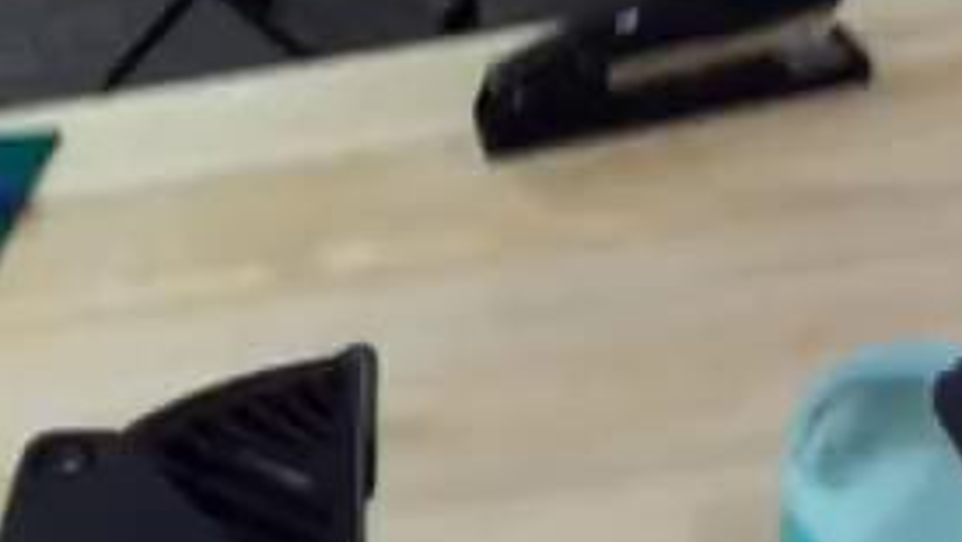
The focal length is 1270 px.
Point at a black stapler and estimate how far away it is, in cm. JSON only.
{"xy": [725, 40], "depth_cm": 57.0}
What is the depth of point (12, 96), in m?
2.299
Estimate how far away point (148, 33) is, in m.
2.142
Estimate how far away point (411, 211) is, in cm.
54.9
